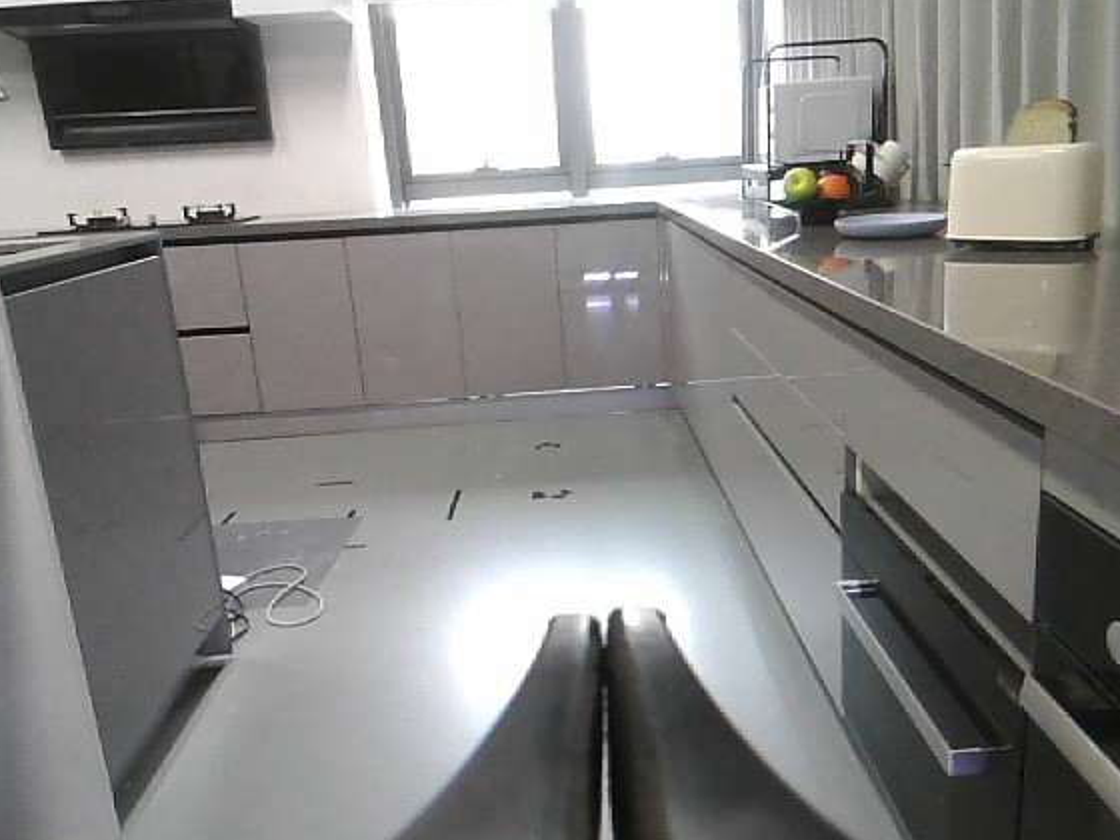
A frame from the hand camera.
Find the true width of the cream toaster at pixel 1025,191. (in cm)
My estimate is 13.7 cm.

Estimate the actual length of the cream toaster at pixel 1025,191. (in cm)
It comes to about 22.4 cm.

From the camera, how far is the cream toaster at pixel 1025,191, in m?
Estimated at 1.486 m.

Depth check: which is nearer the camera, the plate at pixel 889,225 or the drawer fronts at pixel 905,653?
The drawer fronts is nearer the lens.

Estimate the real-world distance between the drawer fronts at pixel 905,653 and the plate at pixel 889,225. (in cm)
roughly 89.9 cm

